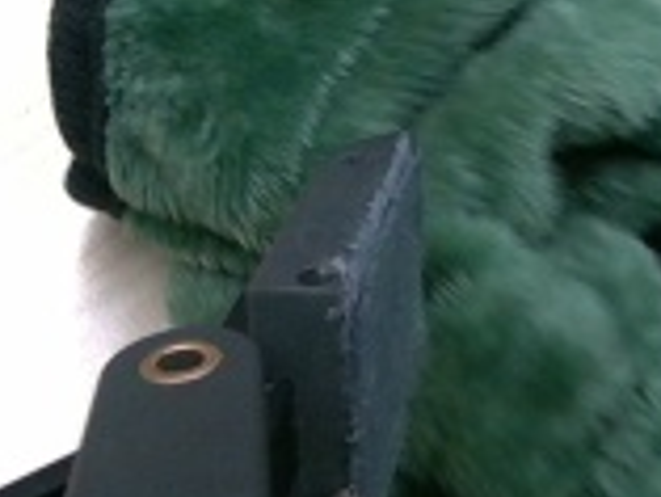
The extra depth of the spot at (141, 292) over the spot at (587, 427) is 49 mm.
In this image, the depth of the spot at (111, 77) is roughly 154 mm.
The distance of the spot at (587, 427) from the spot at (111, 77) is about 92 mm.
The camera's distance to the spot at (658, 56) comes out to 127 mm.
